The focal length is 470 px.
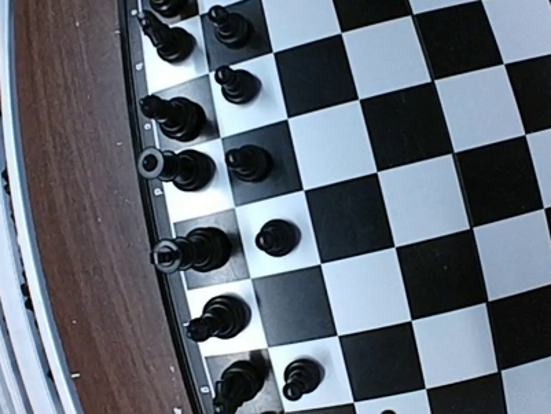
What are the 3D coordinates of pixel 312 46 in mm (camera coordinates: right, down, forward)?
(16, -70, 195)

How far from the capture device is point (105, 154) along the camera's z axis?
242 millimetres

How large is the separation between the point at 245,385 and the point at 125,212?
0.11 metres

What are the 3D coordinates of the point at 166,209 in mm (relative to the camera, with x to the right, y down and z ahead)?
(-50, 2, 213)

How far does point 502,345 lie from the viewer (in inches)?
6.78

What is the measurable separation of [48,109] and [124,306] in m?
0.12

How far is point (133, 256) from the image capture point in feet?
0.77

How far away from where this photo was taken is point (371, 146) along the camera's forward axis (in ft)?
0.61

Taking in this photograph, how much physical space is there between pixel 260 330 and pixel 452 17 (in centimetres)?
16.0

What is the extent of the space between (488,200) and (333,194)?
6.4 cm

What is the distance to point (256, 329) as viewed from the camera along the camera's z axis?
0.20 m

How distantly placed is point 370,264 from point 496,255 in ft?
0.17

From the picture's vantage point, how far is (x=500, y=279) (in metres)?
0.17

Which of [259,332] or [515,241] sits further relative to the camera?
[259,332]

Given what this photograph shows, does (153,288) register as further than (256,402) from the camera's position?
Yes

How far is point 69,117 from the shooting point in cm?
25.0

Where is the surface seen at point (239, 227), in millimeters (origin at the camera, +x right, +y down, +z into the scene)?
(-15, 9, 202)

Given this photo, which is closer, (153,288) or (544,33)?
(544,33)

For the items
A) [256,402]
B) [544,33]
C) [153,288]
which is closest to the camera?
[544,33]

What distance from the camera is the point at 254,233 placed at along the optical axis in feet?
0.66

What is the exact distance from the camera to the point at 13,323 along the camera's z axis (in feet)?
0.85

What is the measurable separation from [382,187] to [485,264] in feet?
0.17

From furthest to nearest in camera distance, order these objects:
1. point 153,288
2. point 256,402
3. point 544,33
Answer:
point 153,288, point 256,402, point 544,33
